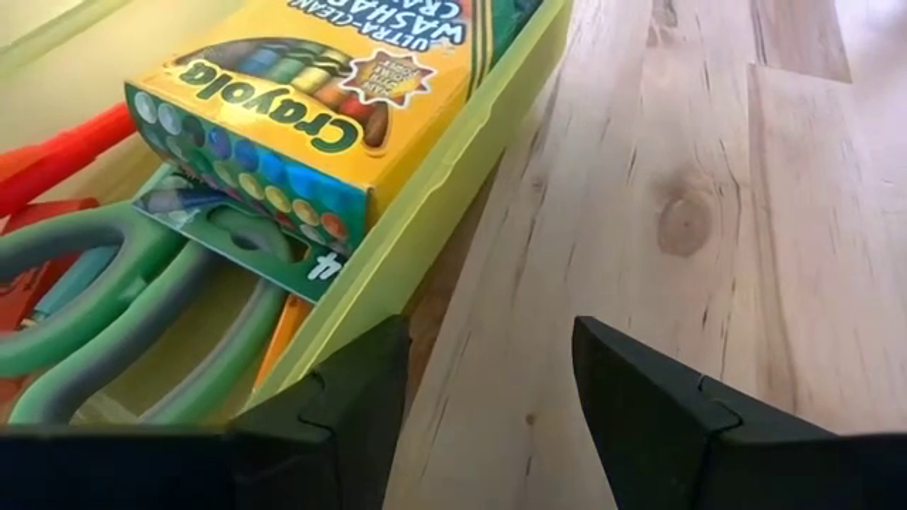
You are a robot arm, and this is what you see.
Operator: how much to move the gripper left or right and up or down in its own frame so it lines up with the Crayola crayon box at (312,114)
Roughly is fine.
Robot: left: 5 cm, up: 5 cm
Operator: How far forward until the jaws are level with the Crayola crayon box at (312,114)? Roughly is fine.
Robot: 2 cm
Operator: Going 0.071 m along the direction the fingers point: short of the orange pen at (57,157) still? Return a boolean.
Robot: false
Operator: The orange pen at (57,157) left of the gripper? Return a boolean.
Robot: true
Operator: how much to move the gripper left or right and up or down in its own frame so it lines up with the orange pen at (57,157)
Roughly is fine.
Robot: left: 13 cm, up: 4 cm
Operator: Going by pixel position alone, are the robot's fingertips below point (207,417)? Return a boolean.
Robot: false
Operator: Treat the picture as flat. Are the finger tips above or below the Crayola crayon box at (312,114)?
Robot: below
